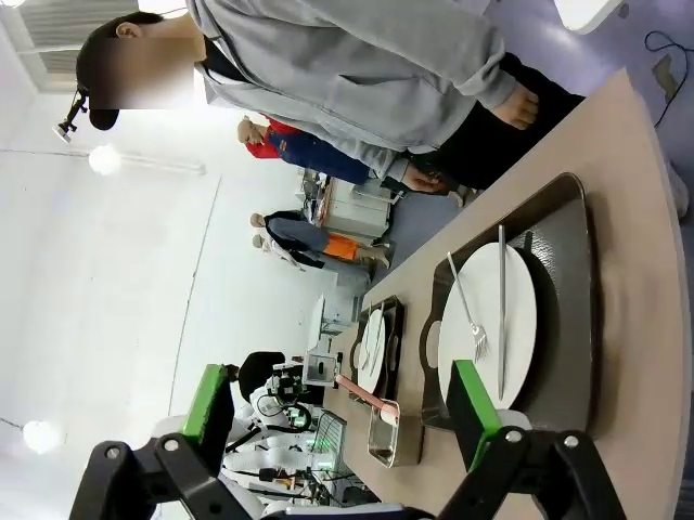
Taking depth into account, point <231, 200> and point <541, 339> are 496 cm apart.
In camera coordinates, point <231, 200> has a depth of 495 cm.
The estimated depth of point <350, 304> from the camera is 531 cm.
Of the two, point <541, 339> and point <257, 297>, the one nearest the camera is point <541, 339>.
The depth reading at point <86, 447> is 371 cm.
